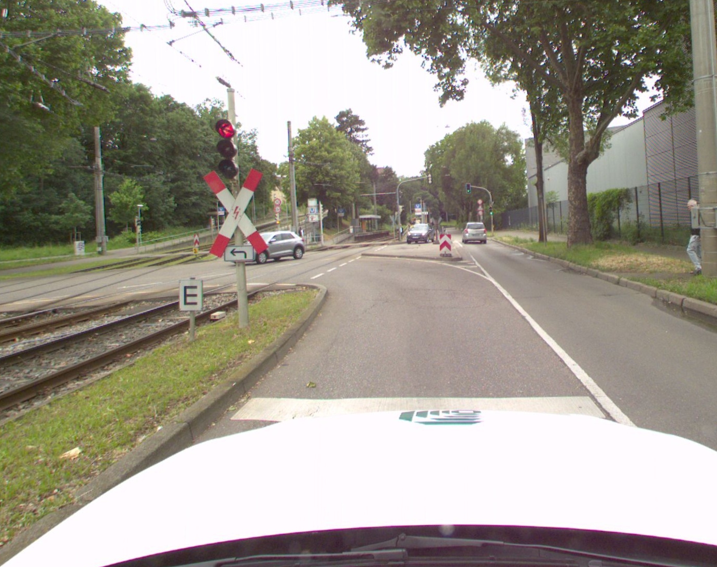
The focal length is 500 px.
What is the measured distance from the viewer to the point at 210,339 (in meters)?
7.16

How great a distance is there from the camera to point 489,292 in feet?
35.6

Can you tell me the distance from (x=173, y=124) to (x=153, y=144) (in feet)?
30.3

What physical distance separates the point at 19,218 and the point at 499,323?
58.3 meters

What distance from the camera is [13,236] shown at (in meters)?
55.6

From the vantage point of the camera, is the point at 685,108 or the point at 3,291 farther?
the point at 3,291

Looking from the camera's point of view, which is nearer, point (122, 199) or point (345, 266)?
point (345, 266)

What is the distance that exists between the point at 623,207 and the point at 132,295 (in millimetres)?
20956

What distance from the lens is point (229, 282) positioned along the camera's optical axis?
53.2 feet

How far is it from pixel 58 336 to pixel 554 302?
888 centimetres

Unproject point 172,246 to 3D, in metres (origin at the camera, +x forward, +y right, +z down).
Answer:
(53.62, -18.13, -3.92)

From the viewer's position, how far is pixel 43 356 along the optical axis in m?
8.40

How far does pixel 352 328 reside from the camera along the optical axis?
7792mm

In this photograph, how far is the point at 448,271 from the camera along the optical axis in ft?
53.7

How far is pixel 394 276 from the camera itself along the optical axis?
598 inches

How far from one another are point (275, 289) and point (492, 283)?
5.58m

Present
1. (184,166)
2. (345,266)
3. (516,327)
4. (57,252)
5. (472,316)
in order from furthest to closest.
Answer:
(184,166) → (57,252) → (345,266) → (472,316) → (516,327)

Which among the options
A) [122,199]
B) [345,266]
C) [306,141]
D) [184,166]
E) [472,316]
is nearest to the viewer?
[472,316]

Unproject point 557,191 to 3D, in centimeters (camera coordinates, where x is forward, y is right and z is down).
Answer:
(5011, 2115, -949)

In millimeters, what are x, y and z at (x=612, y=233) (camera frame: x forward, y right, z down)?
(25101, 13643, -2568)

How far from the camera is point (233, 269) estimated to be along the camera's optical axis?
77.2 feet

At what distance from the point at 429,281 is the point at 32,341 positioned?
822 centimetres

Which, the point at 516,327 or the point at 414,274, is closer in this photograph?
the point at 516,327
